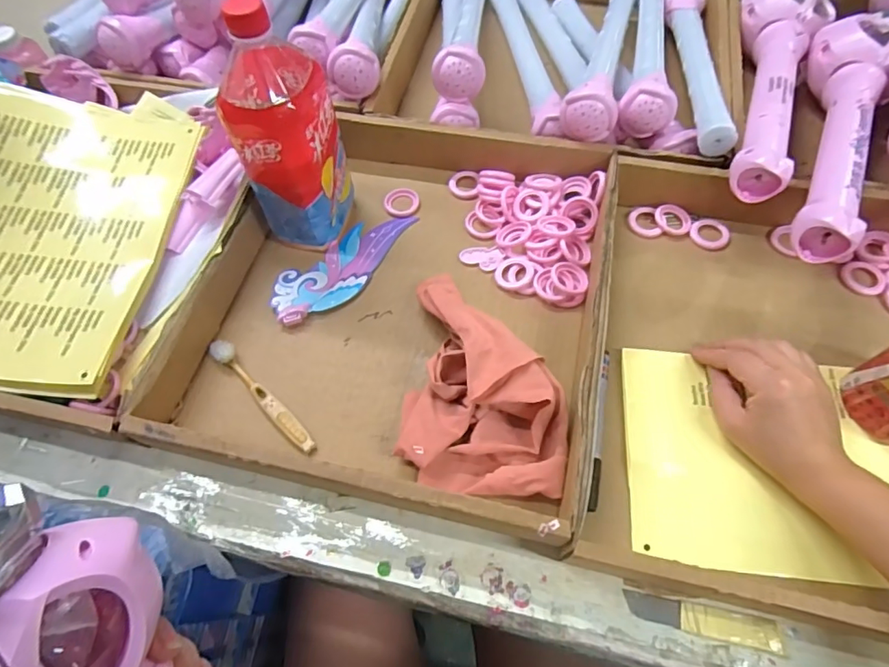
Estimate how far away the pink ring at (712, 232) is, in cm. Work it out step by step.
Edge pixels: (688, 234), (730, 234)
Physical size ≈ 4.3 cm
Apparent size = 730 - 688 = 42 px
Focal length ≈ 520 px
Depth = focal length × physical size / apparent size = 520 × 4.3 / 42 = 53.2 cm
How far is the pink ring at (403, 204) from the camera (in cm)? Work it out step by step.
Edge pixels: (383, 202), (420, 202)
Physical size ≈ 4.0 cm
Apparent size = 420 - 383 = 37 px
Depth = focal length × physical size / apparent size = 520 × 4.0 / 37 = 56.2 cm
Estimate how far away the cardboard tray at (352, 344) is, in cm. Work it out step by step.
Edge pixels: (138, 385), (586, 507)
Physical size ≈ 42.0 cm
Apparent size = √((586 - 138)² + (507 - 385)²) = 464 px
Depth = focal length × physical size / apparent size = 520 × 42.0 / 464 = 47.1 cm
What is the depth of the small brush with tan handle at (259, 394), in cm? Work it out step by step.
Edge pixels: (213, 340), (315, 450)
Physical size ≈ 13.0 cm
Apparent size = √((315 - 213)² + (450 - 340)²) = 150 px
Depth = focal length × physical size / apparent size = 520 × 13.0 / 150 = 45.1 cm
